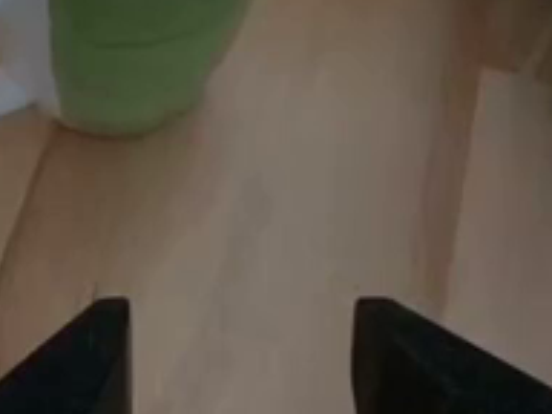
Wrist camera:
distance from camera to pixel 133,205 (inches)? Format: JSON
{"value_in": 11.9}
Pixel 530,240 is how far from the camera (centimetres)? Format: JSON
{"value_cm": 32.3}
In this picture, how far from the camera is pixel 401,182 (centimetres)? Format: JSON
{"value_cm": 32.3}
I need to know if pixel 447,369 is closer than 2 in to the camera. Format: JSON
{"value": false}
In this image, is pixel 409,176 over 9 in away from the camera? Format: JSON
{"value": true}
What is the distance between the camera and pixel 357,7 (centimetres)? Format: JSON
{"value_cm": 35.0}
